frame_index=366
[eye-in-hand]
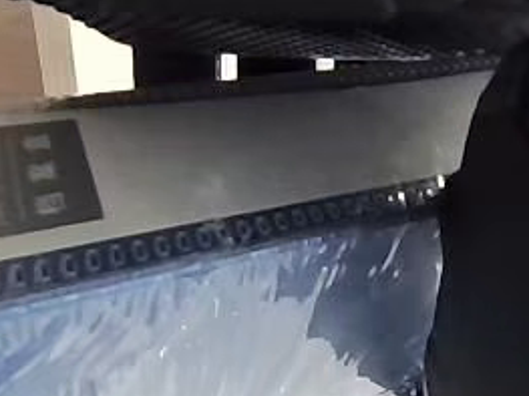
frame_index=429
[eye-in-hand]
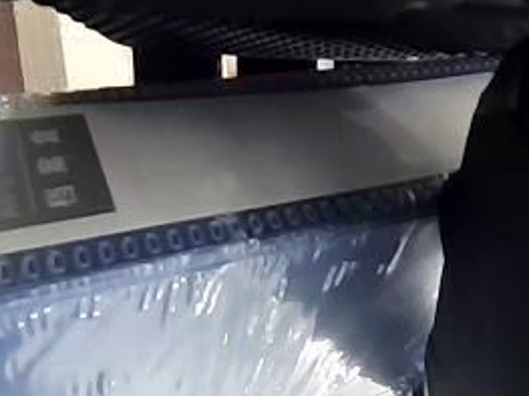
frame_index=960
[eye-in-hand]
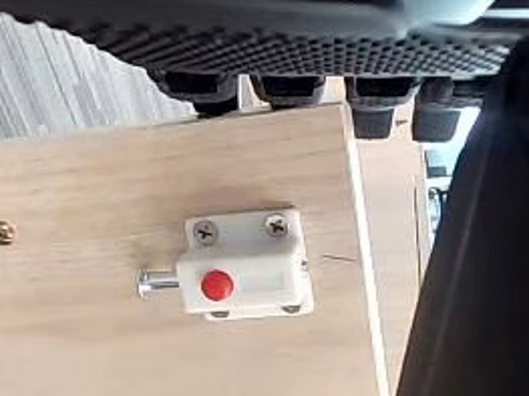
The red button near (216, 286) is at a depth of 0.181 m.
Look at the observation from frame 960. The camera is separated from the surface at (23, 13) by 0.068 m.
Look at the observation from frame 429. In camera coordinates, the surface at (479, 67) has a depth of 0.098 m.
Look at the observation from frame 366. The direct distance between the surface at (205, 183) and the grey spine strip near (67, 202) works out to 0.017 m.
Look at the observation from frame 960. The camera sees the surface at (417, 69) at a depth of 0.082 m.
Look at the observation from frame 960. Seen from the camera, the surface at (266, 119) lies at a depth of 0.172 m.
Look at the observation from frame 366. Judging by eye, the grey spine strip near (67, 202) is 0.079 m from the camera.
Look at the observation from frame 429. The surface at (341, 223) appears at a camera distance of 0.078 m.
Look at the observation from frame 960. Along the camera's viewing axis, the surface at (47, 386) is 0.230 m out.
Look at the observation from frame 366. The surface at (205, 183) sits 0.083 m from the camera.
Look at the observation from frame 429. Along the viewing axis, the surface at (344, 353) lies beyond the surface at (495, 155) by 0.027 m.
